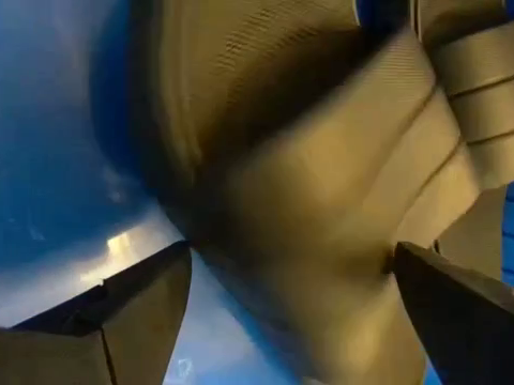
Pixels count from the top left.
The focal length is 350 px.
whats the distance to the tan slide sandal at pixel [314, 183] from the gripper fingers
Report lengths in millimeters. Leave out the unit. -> 27
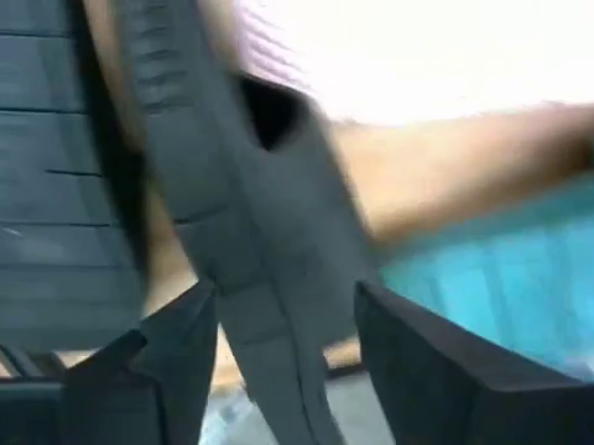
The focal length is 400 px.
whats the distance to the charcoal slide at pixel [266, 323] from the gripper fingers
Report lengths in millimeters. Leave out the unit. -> 36
